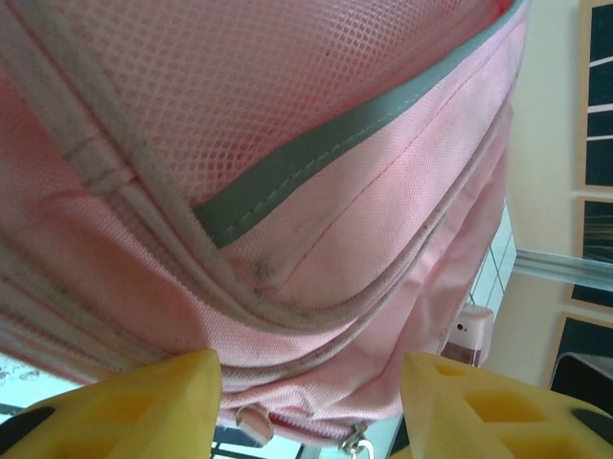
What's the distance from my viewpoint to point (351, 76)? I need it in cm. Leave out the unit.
9.4

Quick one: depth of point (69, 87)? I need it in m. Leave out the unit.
0.059

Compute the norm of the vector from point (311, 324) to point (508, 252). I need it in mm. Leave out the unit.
771

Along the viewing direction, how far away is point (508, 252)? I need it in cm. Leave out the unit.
75.6

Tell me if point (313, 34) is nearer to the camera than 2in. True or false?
False.

